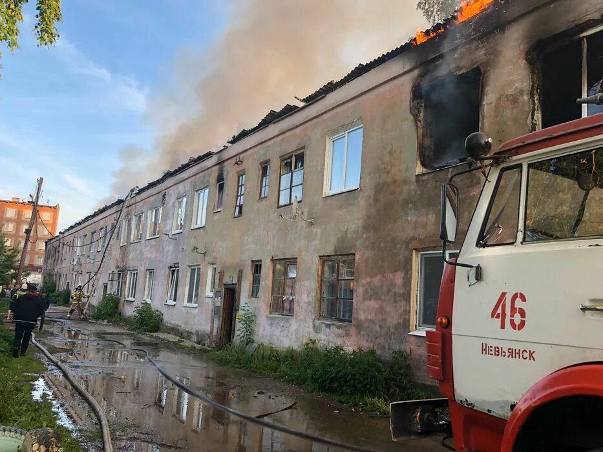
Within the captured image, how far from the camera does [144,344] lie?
15408mm

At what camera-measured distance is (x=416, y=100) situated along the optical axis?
9.09 metres

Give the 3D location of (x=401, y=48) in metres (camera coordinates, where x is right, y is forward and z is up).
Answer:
(2.00, 9.44, 3.57)

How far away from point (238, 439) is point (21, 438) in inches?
120

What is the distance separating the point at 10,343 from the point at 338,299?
799 cm

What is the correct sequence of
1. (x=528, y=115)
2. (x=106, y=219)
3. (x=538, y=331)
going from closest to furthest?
(x=538, y=331), (x=528, y=115), (x=106, y=219)

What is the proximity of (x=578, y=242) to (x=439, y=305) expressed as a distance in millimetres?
1089

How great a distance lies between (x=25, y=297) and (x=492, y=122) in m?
10.5

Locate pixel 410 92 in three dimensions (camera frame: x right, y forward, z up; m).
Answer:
(2.13, 9.21, 2.63)

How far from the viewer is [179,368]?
11135 mm

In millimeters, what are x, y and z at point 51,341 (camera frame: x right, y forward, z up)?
(-7820, 14737, -3607)

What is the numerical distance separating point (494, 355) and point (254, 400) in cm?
602

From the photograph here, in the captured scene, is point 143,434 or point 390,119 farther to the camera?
point 390,119

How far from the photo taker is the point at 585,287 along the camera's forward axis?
255cm

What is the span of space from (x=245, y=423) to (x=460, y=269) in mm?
4677

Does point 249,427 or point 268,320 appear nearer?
point 249,427

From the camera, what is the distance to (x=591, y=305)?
98.6 inches

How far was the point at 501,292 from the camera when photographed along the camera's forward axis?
9.81 ft

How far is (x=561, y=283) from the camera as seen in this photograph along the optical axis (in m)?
2.66

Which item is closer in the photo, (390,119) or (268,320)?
(390,119)

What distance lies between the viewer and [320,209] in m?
11.1

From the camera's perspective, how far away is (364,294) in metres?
9.38

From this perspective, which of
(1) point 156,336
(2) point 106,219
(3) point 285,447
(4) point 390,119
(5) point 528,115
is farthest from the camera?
(2) point 106,219
